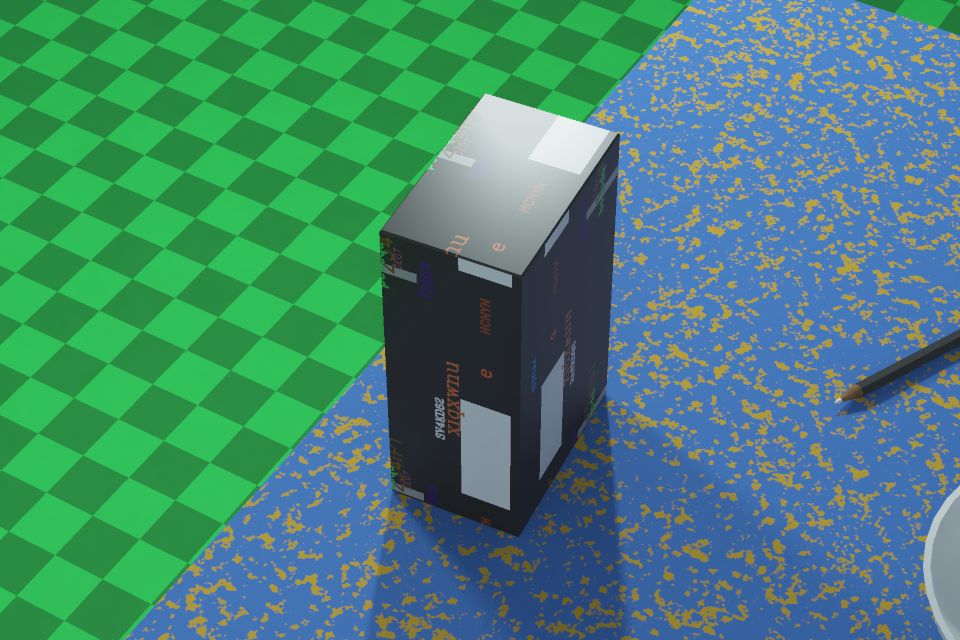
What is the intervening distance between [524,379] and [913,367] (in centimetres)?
22.9

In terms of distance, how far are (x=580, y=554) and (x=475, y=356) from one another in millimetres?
116

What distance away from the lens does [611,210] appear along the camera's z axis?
3.083 ft

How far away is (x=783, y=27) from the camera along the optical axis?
122.7cm

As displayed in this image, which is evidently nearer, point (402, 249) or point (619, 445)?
point (402, 249)

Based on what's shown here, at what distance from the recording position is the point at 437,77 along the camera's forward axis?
218.5cm

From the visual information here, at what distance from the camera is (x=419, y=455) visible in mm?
958

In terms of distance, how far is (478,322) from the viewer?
0.883 meters

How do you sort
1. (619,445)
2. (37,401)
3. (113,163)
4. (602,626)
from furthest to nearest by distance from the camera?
1. (113,163)
2. (37,401)
3. (619,445)
4. (602,626)

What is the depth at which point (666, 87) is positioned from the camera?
119.0 cm

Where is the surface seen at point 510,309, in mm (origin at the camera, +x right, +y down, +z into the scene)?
(12, -4, 869)

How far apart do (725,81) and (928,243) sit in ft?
0.522

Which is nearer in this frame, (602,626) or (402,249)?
(402,249)

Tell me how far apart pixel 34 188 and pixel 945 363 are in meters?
1.220

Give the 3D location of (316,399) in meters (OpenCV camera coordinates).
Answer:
(-0.140, 0.068, 1.873)

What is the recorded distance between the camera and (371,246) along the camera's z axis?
2.009 metres

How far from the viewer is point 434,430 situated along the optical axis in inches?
37.08

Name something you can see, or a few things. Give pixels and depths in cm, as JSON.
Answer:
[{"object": "box", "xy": [498, 310], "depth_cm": 87.3}]
